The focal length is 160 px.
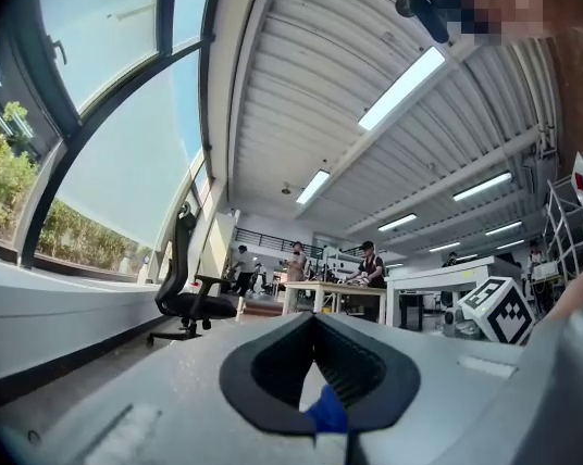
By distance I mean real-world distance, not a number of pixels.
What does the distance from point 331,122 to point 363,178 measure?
136.3 cm

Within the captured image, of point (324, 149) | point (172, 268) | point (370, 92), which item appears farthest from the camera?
point (324, 149)

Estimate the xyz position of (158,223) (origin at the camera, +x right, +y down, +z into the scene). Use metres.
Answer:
(-1.592, -0.108, 1.727)

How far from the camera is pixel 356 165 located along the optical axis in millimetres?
2654

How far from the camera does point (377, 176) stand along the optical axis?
9.109 feet

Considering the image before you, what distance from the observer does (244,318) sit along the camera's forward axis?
2666mm

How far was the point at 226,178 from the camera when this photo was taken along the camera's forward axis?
3249mm

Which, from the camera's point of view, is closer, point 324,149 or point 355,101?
point 355,101

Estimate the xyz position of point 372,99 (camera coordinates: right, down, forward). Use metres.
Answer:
(0.940, -1.638, 1.534)

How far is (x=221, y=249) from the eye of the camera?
2854 millimetres

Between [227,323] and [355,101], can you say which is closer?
[355,101]

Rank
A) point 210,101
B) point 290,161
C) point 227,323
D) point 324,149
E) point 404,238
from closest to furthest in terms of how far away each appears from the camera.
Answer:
point 210,101, point 227,323, point 324,149, point 290,161, point 404,238

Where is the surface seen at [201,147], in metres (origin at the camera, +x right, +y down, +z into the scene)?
(-1.421, -1.316, 2.292)

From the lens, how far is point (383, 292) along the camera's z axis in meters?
1.656

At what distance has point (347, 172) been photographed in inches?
112.90

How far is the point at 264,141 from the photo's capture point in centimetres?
253.6

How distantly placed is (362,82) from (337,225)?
13.258 feet

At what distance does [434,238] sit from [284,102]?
5.302 metres

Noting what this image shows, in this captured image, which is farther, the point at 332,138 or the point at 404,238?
the point at 404,238

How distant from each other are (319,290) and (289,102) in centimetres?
227.7

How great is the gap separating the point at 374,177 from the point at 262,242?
130.34 inches

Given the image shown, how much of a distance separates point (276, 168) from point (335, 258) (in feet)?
9.568

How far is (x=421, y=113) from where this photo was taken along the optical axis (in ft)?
4.801
